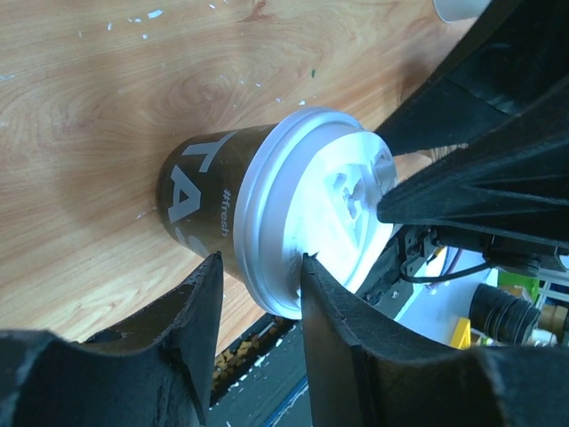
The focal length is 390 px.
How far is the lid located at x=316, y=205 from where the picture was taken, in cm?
14.3 cm

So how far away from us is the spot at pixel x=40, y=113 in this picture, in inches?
6.3 in

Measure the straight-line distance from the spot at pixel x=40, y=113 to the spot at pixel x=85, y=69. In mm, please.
29 mm

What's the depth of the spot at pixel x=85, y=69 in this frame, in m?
0.171 m

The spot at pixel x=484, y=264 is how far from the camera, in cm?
45.5 cm

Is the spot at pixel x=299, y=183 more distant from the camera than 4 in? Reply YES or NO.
YES

